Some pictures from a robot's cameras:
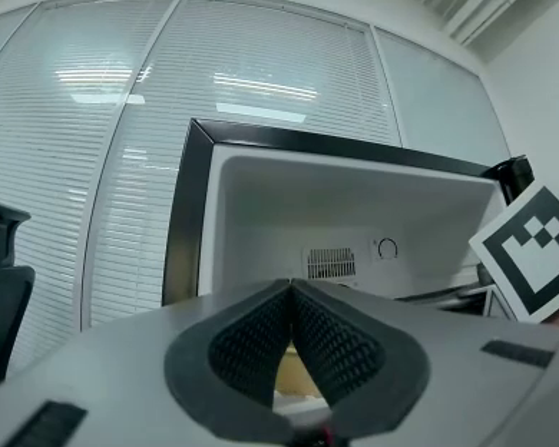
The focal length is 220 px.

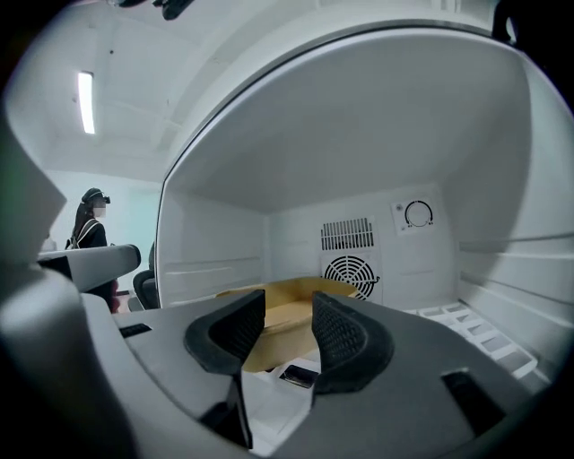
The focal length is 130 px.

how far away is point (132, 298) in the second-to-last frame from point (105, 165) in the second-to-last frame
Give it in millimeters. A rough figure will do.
419 mm
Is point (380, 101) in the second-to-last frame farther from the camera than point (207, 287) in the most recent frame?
Yep
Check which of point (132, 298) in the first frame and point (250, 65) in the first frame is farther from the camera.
Point (250, 65) in the first frame
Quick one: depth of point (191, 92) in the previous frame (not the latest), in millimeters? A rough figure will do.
647 mm
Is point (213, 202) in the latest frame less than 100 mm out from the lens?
Nope
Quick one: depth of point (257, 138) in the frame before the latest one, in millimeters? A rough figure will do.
157 mm
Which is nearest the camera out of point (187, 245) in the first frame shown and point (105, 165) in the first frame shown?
Point (187, 245) in the first frame shown
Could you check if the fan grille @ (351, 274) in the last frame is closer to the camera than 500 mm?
Yep
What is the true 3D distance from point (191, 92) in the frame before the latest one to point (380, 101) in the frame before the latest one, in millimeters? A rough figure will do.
800 mm
